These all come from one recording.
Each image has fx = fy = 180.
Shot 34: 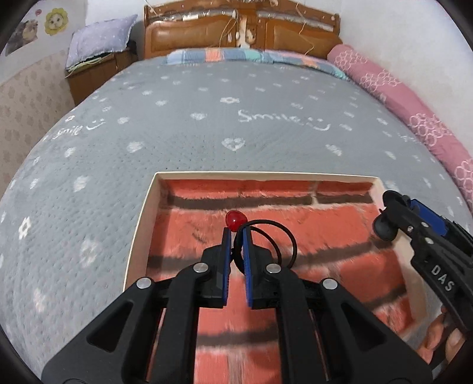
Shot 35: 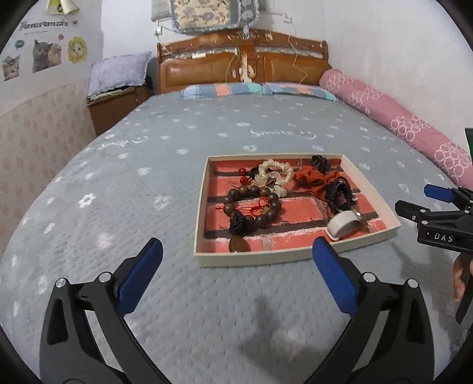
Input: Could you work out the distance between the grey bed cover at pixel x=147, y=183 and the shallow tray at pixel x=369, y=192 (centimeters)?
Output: 47.6cm.
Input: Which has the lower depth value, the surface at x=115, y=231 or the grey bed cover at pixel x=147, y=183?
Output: The surface at x=115, y=231.
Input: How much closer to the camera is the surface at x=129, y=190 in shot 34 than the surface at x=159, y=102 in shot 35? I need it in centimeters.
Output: 94.4cm.
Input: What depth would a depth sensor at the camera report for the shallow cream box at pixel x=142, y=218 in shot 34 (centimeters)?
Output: 17.4cm.
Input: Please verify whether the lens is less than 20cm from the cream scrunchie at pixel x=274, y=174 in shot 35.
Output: No.
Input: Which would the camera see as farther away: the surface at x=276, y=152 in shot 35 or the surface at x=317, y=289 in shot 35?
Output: The surface at x=276, y=152 in shot 35.
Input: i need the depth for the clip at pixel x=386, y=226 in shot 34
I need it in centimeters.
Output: 12.4cm.
